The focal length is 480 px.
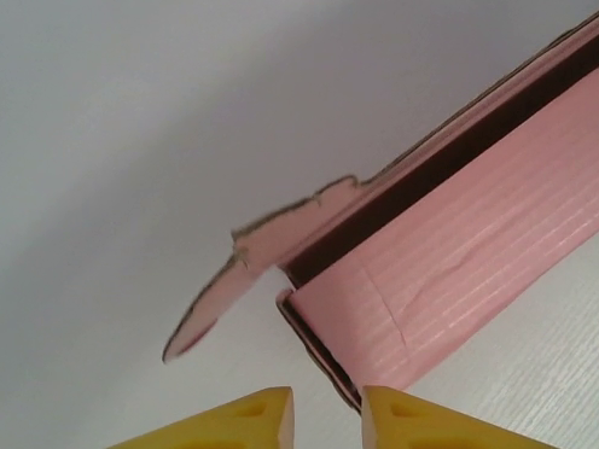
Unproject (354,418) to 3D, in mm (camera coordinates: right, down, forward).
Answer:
(26, 92, 221)

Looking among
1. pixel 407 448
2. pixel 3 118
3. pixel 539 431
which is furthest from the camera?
pixel 3 118

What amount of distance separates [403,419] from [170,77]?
0.219 metres

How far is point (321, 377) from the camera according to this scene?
22.4 cm

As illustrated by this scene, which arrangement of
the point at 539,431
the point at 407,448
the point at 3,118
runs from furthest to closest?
the point at 3,118 → the point at 539,431 → the point at 407,448

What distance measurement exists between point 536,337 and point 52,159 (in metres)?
0.256

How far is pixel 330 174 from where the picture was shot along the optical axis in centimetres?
23.7

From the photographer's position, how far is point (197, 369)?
22.7cm

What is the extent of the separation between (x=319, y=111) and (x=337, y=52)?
0.033m

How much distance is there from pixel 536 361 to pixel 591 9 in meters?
0.182

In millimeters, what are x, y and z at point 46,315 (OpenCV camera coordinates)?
(-124, 45, 233)

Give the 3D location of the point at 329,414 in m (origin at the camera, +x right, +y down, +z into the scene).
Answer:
(0.014, 0.090, 0.222)

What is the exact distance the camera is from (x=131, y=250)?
0.773 ft

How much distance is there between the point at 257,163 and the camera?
0.239 m

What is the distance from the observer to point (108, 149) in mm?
243

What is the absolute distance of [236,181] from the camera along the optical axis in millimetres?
238

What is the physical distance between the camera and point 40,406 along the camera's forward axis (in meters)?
0.228

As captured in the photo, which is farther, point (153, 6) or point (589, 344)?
point (153, 6)

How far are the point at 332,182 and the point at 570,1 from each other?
0.516ft

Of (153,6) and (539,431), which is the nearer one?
(539,431)

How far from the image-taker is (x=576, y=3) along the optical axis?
243 millimetres

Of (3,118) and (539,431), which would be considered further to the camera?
(3,118)
